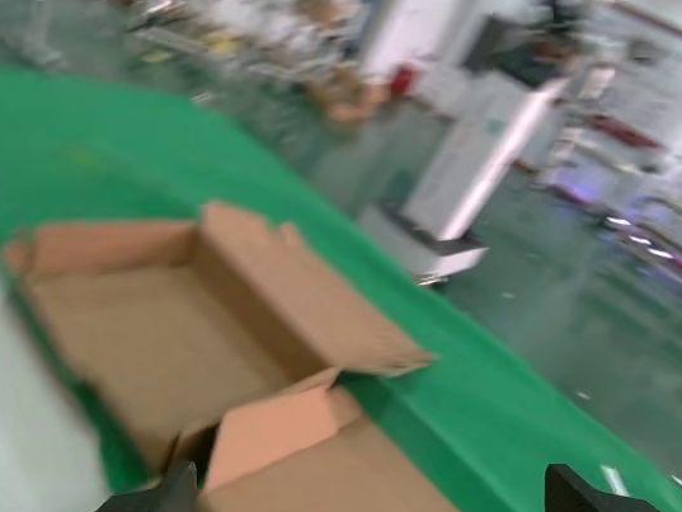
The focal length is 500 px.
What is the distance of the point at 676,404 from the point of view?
2.87 m

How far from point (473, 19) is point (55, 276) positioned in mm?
6496

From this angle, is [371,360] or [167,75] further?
[167,75]

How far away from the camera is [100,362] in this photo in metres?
0.41

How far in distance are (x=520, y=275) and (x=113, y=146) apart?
318.2 centimetres

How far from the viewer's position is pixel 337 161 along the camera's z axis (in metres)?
3.86

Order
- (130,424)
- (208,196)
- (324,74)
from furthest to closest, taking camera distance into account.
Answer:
(324,74) > (208,196) > (130,424)

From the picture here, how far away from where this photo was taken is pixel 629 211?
5299 mm

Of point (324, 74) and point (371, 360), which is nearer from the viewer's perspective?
point (371, 360)

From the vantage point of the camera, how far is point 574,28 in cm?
225.0

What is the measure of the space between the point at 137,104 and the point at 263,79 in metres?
4.28

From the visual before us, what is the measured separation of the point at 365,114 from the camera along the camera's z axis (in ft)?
17.51

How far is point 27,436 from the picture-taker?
34.0 cm

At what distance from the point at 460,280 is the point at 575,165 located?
3317mm

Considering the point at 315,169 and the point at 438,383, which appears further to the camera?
the point at 315,169

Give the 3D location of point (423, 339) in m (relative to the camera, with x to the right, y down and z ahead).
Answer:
(0.113, 0.116, 0.686)

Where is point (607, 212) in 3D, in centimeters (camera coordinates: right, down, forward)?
(287.1, -46.4, 538.5)

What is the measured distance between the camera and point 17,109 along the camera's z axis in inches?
27.79

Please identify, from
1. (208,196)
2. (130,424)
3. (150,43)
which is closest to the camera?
(130,424)

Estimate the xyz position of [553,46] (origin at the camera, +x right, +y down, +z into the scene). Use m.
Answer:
(0.972, -0.961, 2.303)

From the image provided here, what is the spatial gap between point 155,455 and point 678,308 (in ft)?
17.50

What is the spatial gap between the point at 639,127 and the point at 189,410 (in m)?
6.02

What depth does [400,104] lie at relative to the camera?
6249 mm
